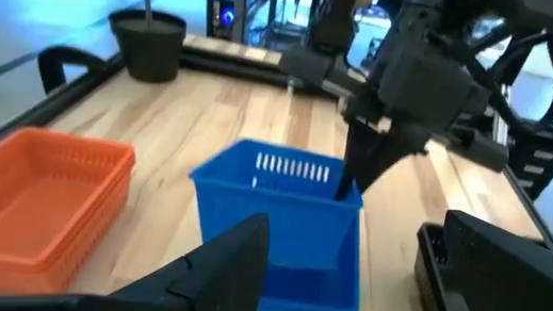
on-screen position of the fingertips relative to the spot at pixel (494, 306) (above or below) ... above
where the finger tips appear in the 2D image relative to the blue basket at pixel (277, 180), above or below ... below
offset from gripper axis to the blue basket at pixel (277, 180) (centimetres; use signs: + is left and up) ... (6.0, -7.8)
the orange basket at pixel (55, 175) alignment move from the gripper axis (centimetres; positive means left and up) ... (30.9, -8.2)
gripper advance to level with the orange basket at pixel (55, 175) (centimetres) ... 25.5
